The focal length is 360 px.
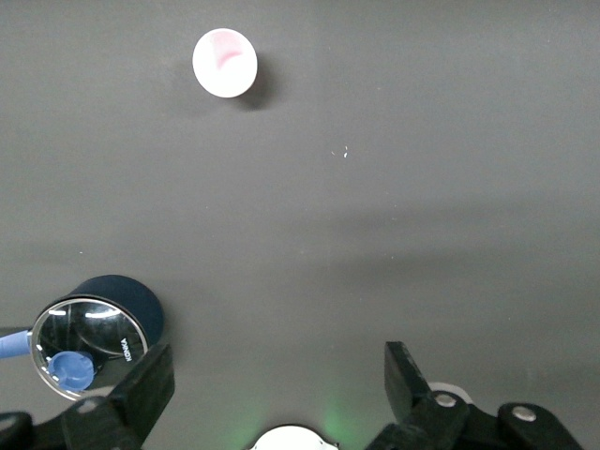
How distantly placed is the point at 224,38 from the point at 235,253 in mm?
308

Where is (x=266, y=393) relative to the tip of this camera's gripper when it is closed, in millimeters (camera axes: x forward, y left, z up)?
(499, 57, -239)

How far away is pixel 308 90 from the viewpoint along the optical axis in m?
0.517

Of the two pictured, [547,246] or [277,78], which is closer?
[277,78]

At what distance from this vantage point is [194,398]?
664 mm

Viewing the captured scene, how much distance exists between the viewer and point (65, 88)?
1.670ft

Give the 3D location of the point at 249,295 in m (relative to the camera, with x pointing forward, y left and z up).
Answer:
(0.607, 0.089, -0.112)

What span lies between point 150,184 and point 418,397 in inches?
20.77

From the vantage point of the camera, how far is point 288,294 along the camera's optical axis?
1.994 feet

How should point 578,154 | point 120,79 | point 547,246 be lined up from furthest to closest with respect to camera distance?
point 547,246
point 578,154
point 120,79

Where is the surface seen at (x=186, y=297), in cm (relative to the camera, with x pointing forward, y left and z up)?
(60.6, 19.6, -11.5)

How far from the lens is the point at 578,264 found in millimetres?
601

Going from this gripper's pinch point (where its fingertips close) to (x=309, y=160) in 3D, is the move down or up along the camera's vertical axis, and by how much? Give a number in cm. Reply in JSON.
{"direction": "up", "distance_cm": 16.4}

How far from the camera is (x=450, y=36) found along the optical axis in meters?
0.498

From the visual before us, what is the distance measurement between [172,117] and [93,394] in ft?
1.467

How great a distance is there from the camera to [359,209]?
1.864 feet

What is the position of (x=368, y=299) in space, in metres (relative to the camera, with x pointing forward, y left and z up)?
(0.612, -0.111, -0.119)

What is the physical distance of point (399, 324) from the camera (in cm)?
62.7

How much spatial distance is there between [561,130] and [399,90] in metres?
0.253

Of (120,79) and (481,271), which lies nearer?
(120,79)

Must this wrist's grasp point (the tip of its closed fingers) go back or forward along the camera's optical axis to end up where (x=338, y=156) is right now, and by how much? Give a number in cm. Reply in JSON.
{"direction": "forward", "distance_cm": 38.0}

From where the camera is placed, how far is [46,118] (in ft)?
1.706

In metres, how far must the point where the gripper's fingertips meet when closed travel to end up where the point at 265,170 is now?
0.415

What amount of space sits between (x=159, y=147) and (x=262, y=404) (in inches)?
19.11

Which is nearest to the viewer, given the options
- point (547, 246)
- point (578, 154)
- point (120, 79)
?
point (120, 79)

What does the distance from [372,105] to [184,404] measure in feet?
2.013
